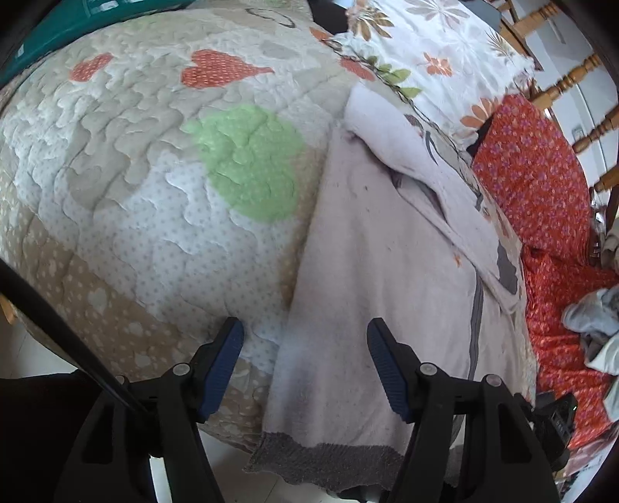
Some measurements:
> Which one is less deep in the scene, point column 347, row 155 or the quilt @ column 155, row 194?
the quilt @ column 155, row 194
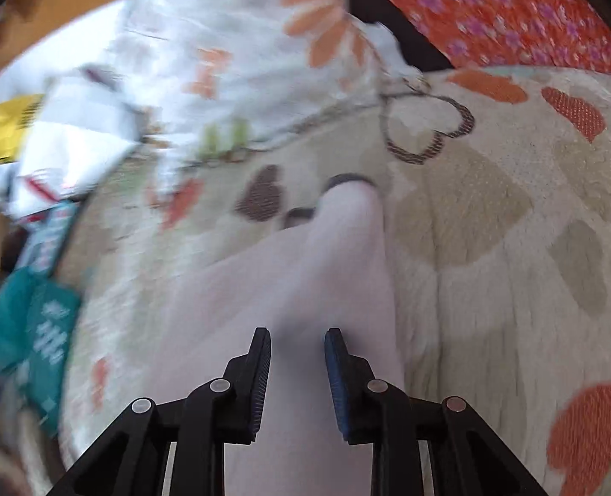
> Which one is less deep in the scene, point column 313, row 62 or point column 149, row 163?
point column 313, row 62
